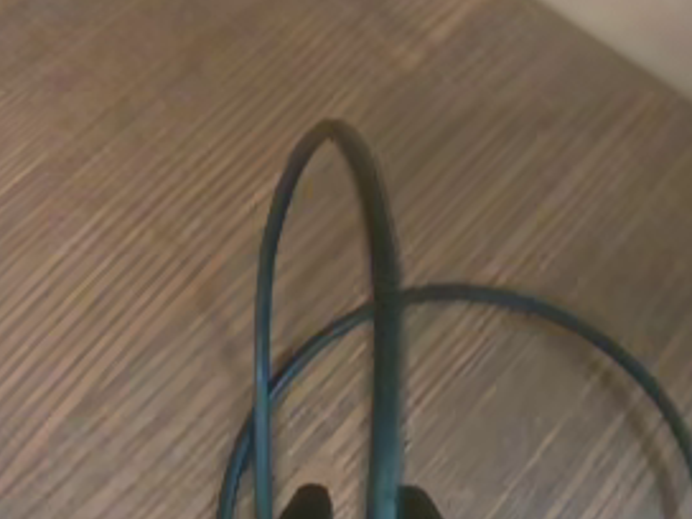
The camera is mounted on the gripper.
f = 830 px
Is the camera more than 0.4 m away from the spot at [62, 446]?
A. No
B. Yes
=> A. No
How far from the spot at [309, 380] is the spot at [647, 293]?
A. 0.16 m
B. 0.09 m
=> B. 0.09 m
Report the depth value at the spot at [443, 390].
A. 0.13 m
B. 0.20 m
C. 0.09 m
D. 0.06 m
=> B. 0.20 m
